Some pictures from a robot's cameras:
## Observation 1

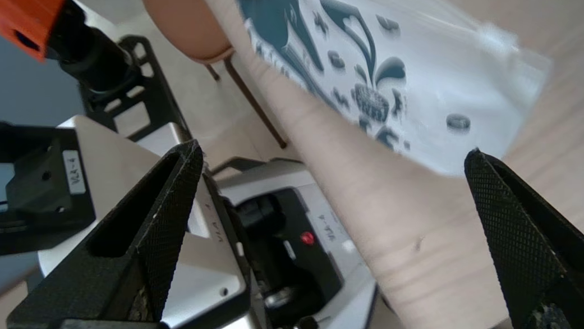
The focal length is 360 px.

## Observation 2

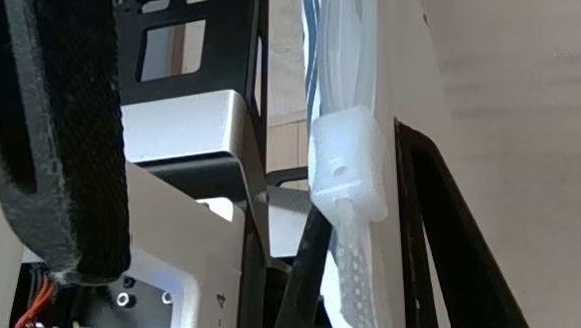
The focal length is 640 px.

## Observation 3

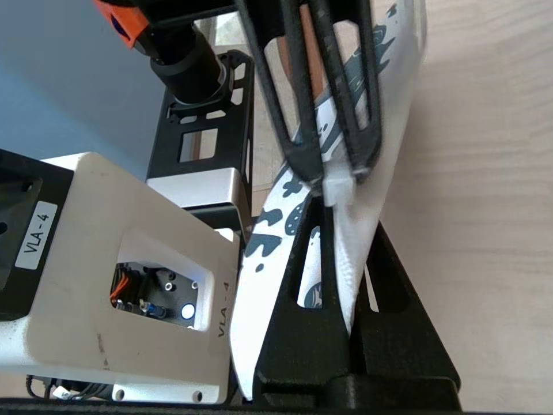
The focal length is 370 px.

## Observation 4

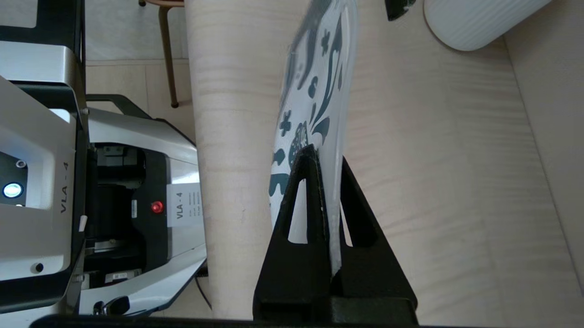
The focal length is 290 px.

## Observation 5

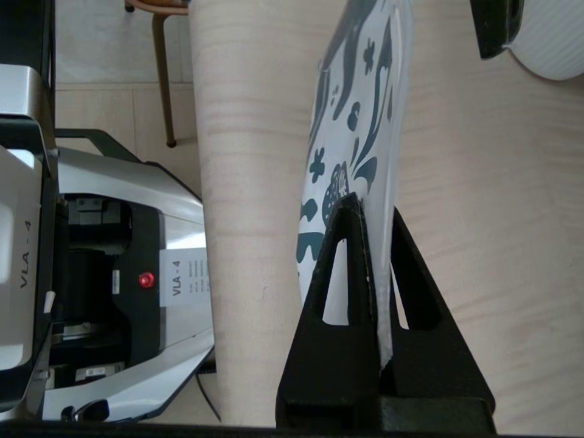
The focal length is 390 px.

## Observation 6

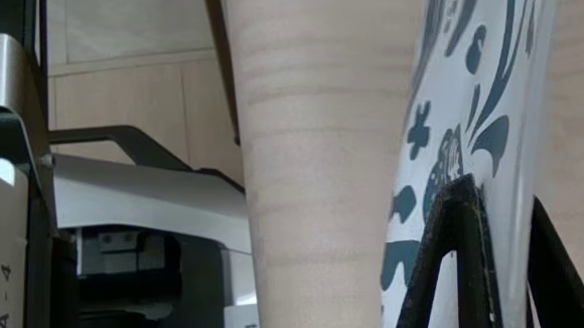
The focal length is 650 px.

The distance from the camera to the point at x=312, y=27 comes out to 28 cm.
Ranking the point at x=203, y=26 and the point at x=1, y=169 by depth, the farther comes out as the point at x=203, y=26.
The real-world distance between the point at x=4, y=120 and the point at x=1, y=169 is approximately 4 cm.
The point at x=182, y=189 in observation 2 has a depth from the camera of 49 cm.
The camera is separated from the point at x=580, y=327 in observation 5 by 26 cm.
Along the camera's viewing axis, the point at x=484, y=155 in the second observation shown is 22 cm out.
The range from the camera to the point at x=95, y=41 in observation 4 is 109 cm.
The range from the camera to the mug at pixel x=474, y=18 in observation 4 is 29 cm.
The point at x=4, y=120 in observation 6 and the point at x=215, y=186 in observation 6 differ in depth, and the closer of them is the point at x=4, y=120 in observation 6.
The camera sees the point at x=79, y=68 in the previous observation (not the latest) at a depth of 117 cm.
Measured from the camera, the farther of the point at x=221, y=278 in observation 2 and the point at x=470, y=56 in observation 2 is the point at x=221, y=278 in observation 2.
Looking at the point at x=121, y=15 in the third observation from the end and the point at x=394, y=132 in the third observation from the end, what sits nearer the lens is the point at x=394, y=132 in the third observation from the end.
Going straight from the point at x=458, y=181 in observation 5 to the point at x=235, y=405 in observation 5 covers 21 cm.
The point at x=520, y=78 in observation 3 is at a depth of 23 cm.
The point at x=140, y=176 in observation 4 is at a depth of 78 cm.
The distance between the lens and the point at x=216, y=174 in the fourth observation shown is 23 cm.
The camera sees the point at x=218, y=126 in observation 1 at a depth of 144 cm.
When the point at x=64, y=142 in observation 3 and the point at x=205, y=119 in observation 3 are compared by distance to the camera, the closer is the point at x=205, y=119 in observation 3.
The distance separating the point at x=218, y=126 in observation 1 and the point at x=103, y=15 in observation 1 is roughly 103 cm.
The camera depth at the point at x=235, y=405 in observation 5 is 22 cm.
